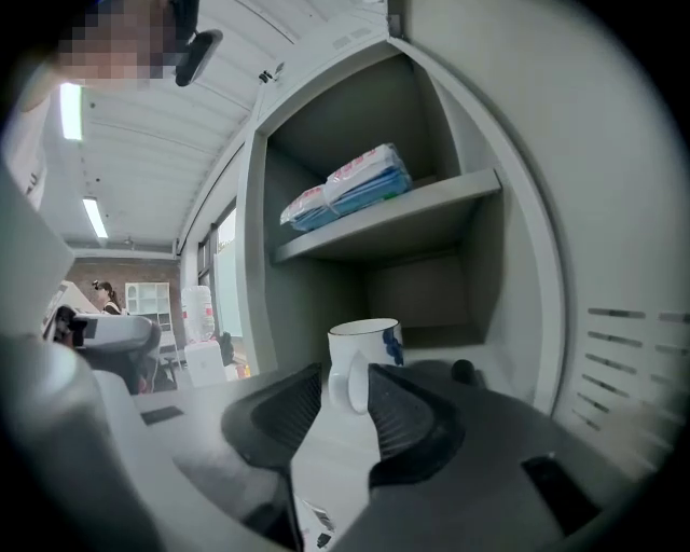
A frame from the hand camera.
Input: Point to a blue-and-white plastic package. If it isn't there, say missing.
Output: column 348, row 184
Input: From the camera's viewpoint, is the spot at column 219, row 292 closer in than the spot at column 359, row 141? Return a boolean.
Output: False
